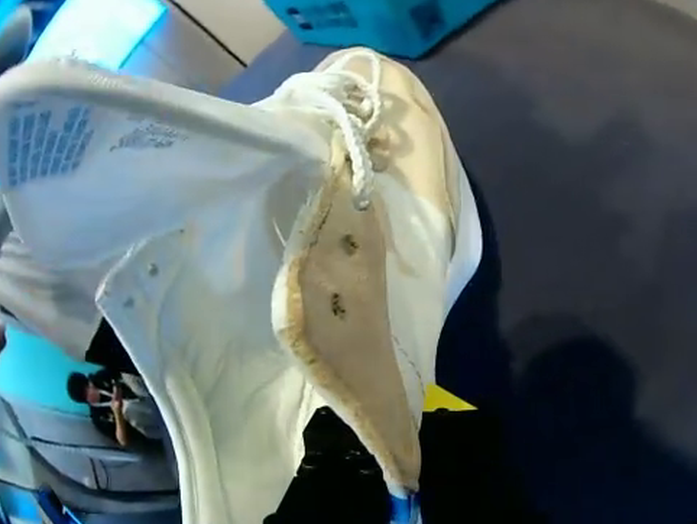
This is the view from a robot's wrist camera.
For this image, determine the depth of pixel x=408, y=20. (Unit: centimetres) 24.3 cm.
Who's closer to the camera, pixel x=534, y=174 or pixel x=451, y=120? Pixel x=534, y=174.
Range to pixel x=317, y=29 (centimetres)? 38.7 cm.
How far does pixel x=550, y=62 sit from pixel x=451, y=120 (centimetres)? 12.0 cm.
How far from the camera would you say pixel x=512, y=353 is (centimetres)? 15.4 cm.
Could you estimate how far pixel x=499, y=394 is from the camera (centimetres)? 15.0 cm.
